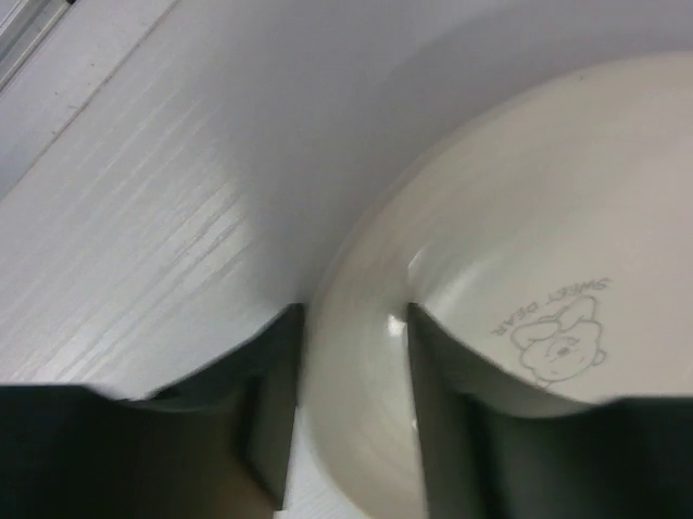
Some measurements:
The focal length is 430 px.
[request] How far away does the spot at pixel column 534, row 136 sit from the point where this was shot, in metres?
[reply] 0.125
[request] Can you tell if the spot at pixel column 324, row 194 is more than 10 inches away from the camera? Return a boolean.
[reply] False
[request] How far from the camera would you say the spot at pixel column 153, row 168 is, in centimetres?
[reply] 12.8
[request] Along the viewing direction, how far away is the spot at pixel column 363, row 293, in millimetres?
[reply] 142
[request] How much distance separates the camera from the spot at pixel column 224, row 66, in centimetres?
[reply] 11.8
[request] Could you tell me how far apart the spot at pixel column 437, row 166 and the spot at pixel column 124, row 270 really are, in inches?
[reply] 4.2
